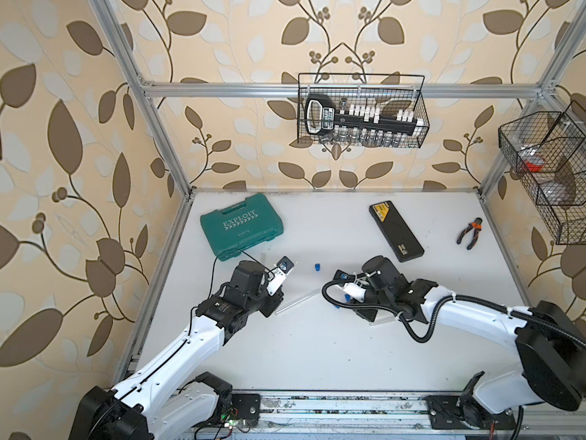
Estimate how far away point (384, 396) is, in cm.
78.4
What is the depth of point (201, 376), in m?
0.67
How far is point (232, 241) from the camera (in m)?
1.02
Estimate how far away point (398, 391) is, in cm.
79.0
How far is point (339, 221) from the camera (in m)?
1.12
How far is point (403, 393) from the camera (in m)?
0.78
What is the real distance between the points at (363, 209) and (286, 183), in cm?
32.2
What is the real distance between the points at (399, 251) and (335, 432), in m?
0.54
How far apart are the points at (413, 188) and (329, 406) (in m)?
0.85
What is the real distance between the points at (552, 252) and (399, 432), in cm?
67.2
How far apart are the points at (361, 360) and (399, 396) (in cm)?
12.1
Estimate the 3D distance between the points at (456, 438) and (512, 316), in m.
0.43
